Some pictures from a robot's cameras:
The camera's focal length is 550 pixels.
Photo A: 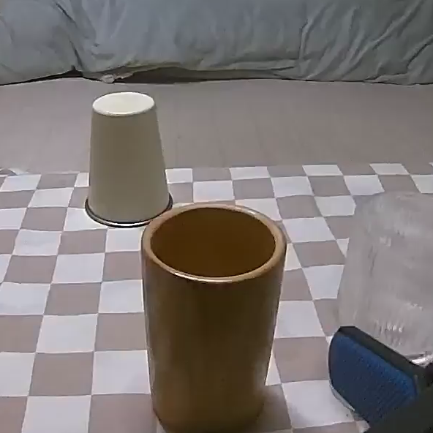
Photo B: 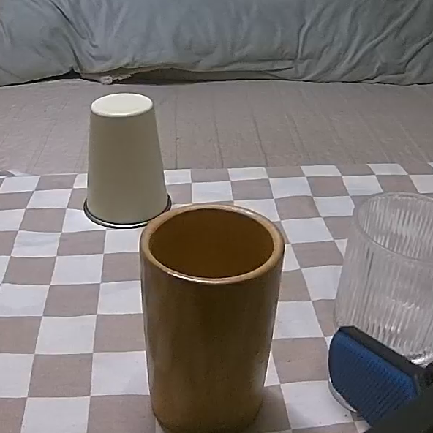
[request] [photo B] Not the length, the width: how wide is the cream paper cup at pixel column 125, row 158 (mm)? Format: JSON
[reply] {"estimate_mm": 67}
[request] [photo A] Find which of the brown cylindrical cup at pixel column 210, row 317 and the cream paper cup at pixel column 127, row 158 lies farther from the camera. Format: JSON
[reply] {"estimate": "cream paper cup"}
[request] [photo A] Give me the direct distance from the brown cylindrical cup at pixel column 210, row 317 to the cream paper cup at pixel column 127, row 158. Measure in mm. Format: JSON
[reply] {"estimate_mm": 253}
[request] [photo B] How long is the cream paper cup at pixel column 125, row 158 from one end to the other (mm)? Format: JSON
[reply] {"estimate_mm": 123}
